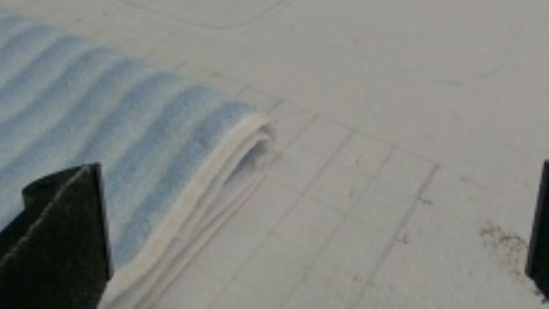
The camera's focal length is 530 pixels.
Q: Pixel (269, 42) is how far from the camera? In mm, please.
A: 292 mm.
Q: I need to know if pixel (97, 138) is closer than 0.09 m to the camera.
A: No.
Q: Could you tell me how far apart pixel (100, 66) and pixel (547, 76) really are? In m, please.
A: 0.224 m.
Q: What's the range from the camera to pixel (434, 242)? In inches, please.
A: 7.6 in.
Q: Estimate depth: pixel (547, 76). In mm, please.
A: 278 mm.
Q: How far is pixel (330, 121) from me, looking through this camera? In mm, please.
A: 242 mm.
